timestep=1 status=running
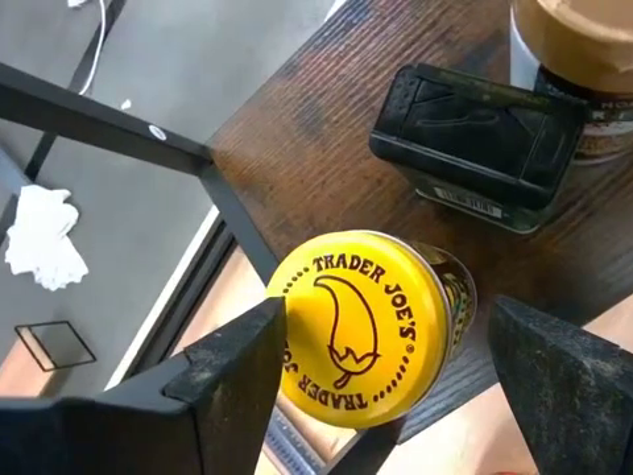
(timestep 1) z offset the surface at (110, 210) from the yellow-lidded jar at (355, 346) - 150.0 cm
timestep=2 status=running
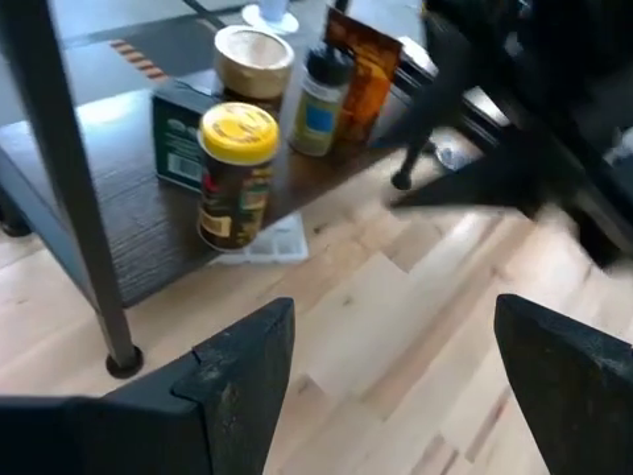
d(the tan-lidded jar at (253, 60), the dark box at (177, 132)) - 8.1 cm
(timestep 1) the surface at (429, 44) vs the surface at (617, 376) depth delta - 14.8 cm
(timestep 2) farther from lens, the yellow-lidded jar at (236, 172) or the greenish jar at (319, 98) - the greenish jar
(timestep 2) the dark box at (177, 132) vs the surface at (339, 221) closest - the dark box at (177, 132)
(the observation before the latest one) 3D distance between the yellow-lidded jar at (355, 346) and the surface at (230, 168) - 17.7 cm
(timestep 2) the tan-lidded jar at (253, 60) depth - 32.3 cm
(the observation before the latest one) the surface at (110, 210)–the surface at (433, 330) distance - 169.2 cm
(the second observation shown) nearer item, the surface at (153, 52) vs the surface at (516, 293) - the surface at (516, 293)
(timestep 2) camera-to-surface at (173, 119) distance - 33.1 cm
